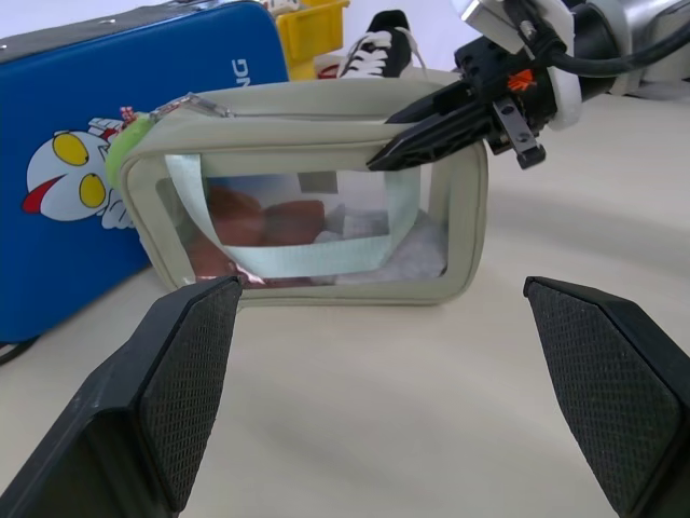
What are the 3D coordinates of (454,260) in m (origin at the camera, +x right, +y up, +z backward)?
(0.078, 0.001, -0.307)

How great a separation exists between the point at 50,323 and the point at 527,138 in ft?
1.210

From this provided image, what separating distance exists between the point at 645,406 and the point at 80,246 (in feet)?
1.230

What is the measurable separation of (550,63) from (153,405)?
8.64 inches

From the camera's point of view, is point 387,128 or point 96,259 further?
point 96,259

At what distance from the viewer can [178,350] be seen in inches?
2.68

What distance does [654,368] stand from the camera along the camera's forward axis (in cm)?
6.2

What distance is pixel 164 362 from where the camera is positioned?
6.4cm

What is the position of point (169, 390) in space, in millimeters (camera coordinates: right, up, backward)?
(-27, -20, -65)

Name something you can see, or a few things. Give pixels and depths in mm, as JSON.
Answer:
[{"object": "boxy soft green pouch", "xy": [313, 215], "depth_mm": 315}]

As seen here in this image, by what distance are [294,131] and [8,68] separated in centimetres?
19.2

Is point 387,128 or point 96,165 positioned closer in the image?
point 387,128

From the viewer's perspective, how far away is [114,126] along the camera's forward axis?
0.329 meters

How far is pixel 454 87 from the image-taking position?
0.813 ft

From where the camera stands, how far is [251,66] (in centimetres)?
41.8

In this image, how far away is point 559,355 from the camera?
0.088m

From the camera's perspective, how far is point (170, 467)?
0.211 feet

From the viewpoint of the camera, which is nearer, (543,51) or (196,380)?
(196,380)
